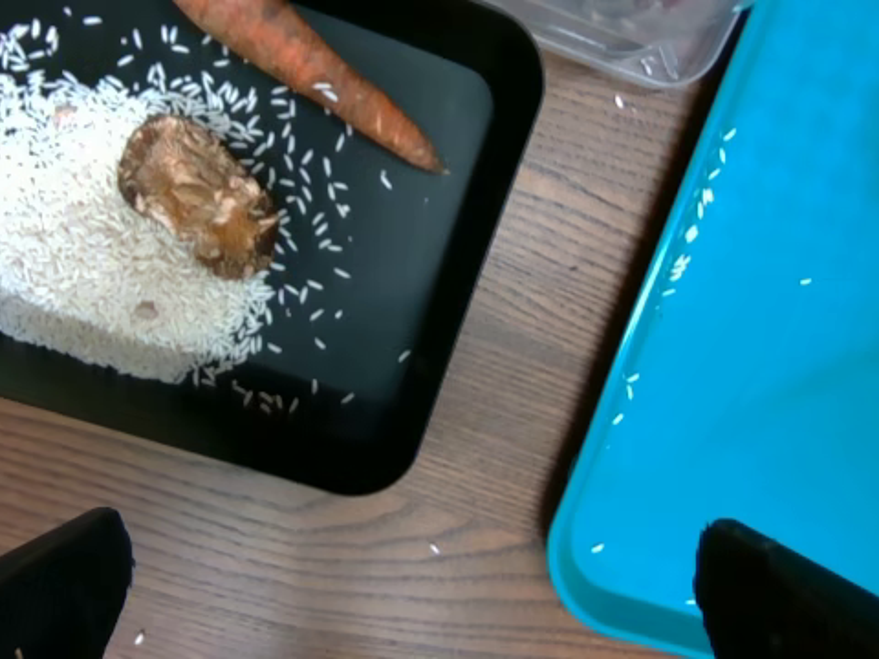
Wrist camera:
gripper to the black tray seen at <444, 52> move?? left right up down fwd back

Right: 1.2 cm, up: 6.8 cm, forward: 19.3 cm.

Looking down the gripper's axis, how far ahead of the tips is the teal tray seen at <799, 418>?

16.5 cm.

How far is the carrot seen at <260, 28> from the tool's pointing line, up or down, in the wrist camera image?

Up: 7.7 cm.

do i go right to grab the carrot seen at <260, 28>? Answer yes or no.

No.

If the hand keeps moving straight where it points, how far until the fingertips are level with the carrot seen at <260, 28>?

17.1 cm.

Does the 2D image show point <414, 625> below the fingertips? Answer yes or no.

Yes.

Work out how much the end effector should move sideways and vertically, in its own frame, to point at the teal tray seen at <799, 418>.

Right: 18.4 cm, down: 8.9 cm.

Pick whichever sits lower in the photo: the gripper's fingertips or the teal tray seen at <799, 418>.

The gripper's fingertips.

